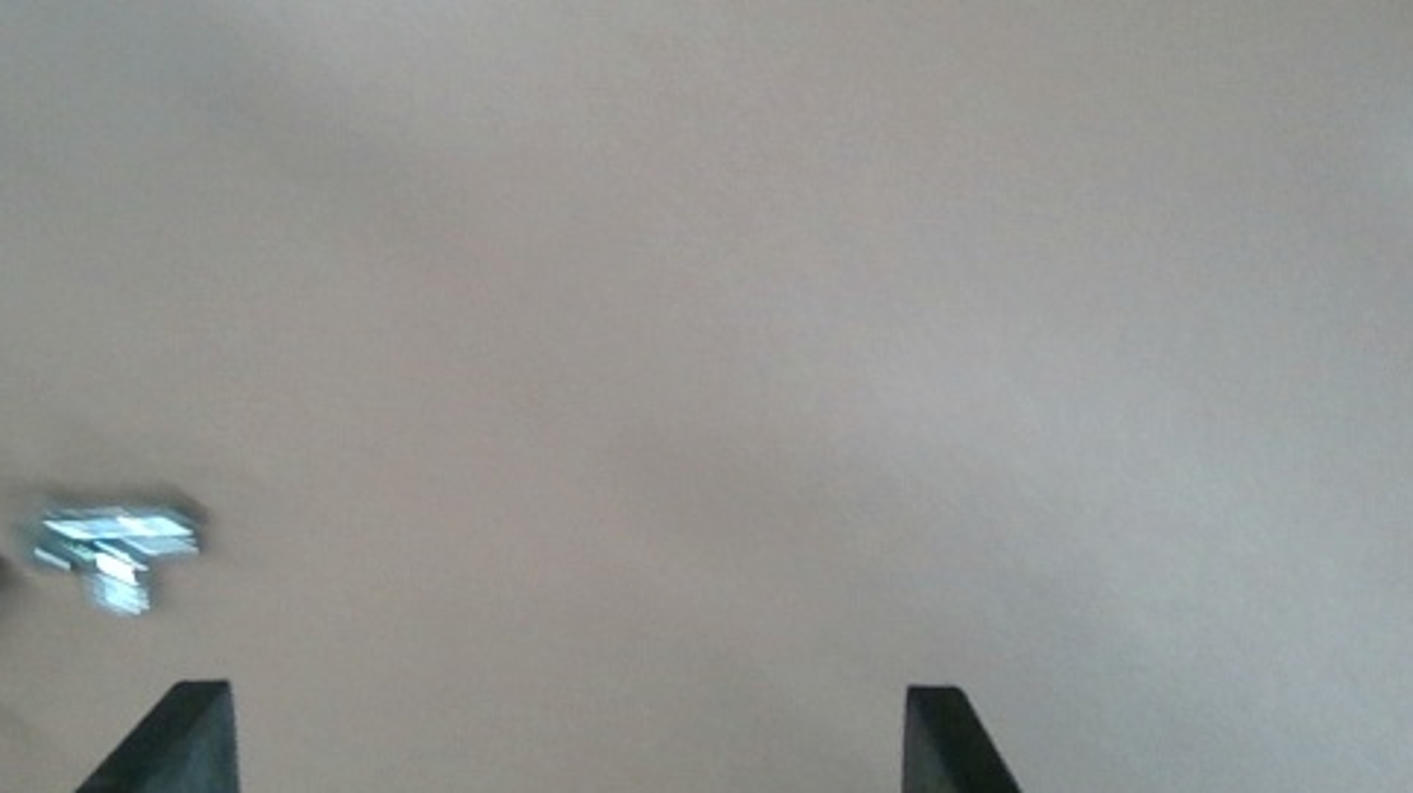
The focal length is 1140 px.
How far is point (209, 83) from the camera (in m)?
0.398
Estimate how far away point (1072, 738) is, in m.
0.430
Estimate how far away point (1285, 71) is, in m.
0.401
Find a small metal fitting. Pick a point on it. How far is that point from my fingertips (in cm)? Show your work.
Where the fingertips would meet: at (570, 748), depth ≈ 16.4 cm
Small metal fitting: at (109, 542), depth ≈ 40.2 cm
Forward = object depth − fingertip depth = 40.2 − 16.4 = 23.8 cm
Right of the fingertips ≈ -17.9 cm
Down from the fingertips ≈ 1.7 cm
Distance = √(forward² + right² + down²) = √(23.8² + (-17.9)² + 1.7²) = 29.8 cm
